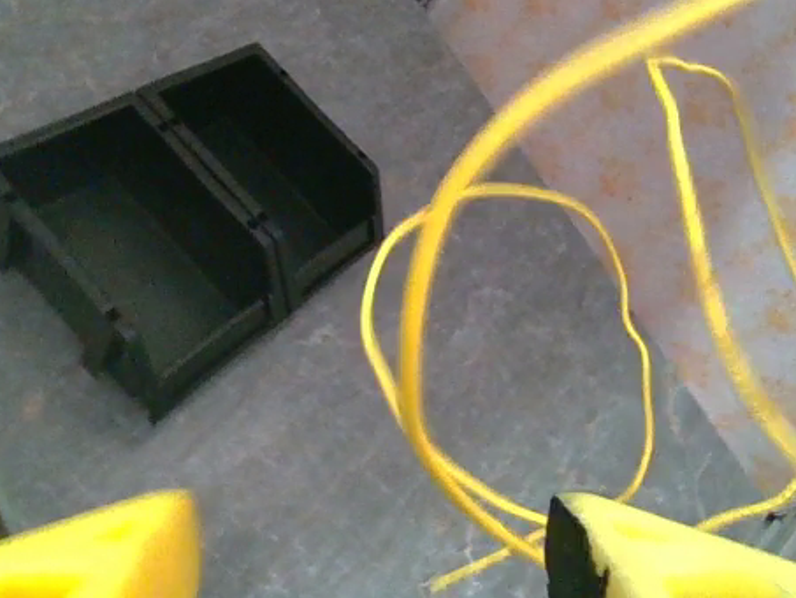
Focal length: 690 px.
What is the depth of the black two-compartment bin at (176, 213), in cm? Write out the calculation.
Physical span ≈ 23.9 cm
Edges: (49, 299), (302, 95)
Apparent span = √((302 − 49)² + (299 − 95)²) = 325 px
Distance = focal length × physical span ÷ apparent span = 690 × 23.9 ÷ 325 = 50.7 cm
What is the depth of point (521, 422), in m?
0.576
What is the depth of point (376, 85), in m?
0.711
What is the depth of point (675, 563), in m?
0.070
